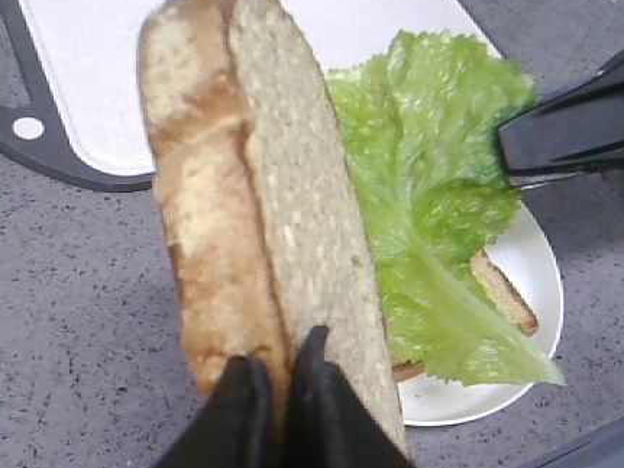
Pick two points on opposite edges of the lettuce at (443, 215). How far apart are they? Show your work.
Actual size ≈ 16.0 cm
Endpoints: (426, 34), (459, 380)
Size in the image = √((459 - 426)² + (380 - 34)²) = 348 px
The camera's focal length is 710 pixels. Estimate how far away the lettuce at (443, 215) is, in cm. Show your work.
Distance from the camera = focal length × actual size / size in the image = 710 × 16.0 / 348 = 32.6 cm
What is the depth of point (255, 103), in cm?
12.9
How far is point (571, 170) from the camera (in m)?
0.313
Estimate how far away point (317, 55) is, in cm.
46.4
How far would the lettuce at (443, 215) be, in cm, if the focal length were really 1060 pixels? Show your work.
Distance from the camera = focal length × actual size / size in the image = 1060 × 16.0 / 348 = 48.7 cm
